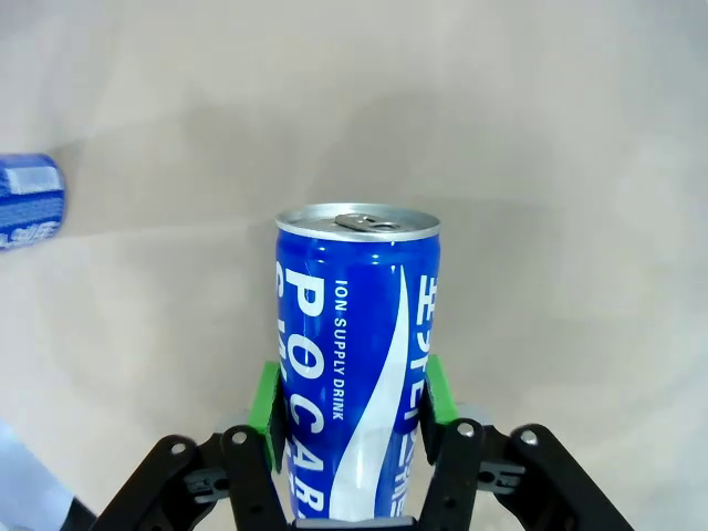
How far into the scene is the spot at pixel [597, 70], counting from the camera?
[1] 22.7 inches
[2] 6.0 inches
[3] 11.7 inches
2
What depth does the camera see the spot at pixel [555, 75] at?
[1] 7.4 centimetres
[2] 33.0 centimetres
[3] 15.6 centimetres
3
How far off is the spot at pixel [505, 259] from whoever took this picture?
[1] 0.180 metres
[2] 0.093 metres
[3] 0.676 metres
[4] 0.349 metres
1
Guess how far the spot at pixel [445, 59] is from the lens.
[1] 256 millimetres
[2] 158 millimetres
2
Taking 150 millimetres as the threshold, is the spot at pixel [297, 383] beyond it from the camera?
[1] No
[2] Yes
1
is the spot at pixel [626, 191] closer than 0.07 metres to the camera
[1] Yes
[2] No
2
